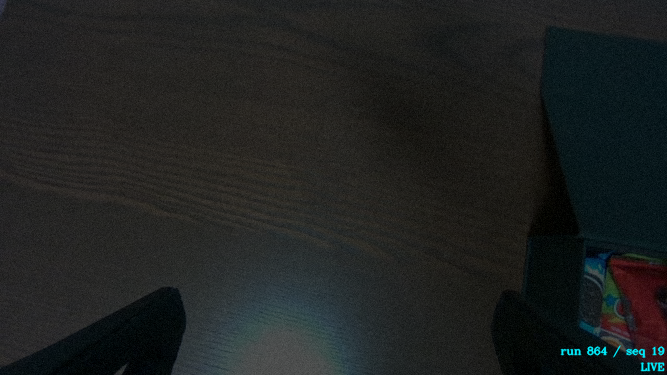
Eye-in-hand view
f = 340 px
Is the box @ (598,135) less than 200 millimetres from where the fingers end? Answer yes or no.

no

